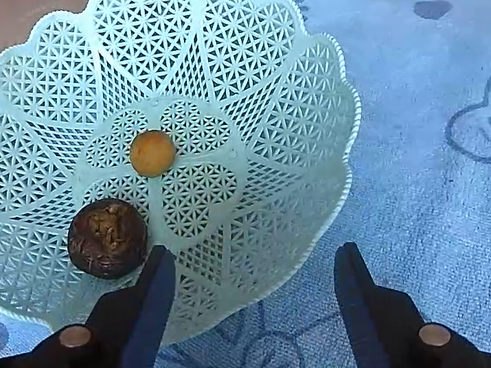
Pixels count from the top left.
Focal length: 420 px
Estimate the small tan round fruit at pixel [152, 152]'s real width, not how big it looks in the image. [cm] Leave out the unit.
2.6

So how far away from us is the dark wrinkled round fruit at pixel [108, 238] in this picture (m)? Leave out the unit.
0.185

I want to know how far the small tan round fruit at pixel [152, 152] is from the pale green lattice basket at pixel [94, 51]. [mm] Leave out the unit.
87

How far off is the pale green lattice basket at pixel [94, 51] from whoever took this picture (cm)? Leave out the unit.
25.6

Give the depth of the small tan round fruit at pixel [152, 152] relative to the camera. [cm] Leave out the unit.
22.4

